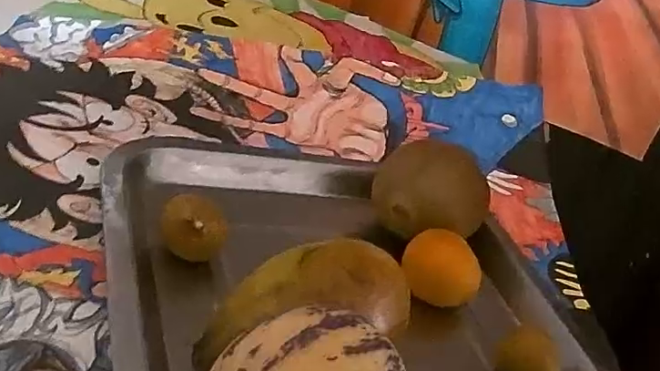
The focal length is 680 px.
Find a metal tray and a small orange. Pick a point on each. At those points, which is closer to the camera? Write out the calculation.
Metal tray: at (277, 200), depth ≈ 33.3 cm
Small orange: at (443, 273), depth ≈ 28.7 cm
Compare the depths: 28.7 < 33.3
Closer: small orange
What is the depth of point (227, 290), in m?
0.268
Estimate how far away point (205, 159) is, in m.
0.330
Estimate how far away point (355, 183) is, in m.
0.357
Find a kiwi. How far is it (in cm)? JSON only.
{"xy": [428, 183], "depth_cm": 31.5}
